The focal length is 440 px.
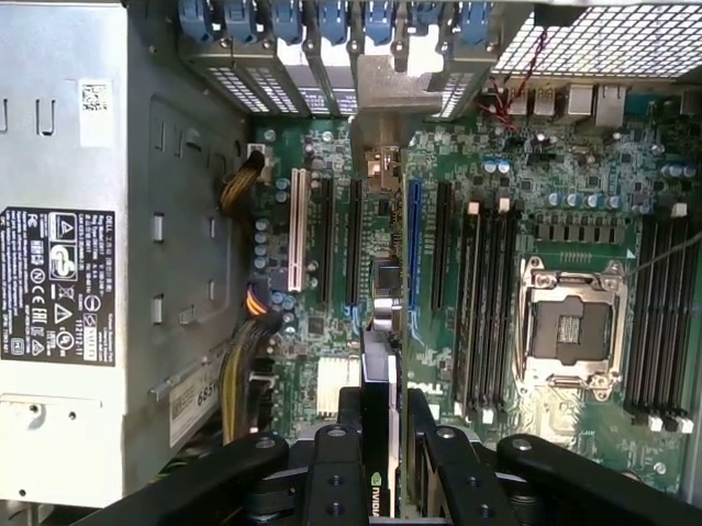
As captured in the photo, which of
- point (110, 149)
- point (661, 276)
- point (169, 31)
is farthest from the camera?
point (661, 276)

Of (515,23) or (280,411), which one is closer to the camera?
(515,23)

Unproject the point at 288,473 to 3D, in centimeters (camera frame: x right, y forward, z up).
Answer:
(-1.5, 10.1, -5.0)

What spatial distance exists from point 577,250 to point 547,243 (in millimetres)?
21

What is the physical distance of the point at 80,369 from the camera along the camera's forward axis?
181 millimetres

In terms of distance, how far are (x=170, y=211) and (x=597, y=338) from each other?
11.41 inches

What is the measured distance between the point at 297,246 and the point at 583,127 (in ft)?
0.677

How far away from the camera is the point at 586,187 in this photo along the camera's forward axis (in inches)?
11.78

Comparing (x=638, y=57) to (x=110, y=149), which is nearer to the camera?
(x=110, y=149)

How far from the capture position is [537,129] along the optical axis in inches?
11.67

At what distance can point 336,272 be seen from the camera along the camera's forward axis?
0.315 m

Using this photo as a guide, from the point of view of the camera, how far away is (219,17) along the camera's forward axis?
0.637ft

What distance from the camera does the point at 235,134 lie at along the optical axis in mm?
291

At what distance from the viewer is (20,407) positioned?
0.184 meters

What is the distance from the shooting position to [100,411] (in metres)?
0.183

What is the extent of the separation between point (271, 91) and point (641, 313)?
0.946 ft

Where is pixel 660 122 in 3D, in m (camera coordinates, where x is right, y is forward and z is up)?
(0.211, 0.293, 0.096)
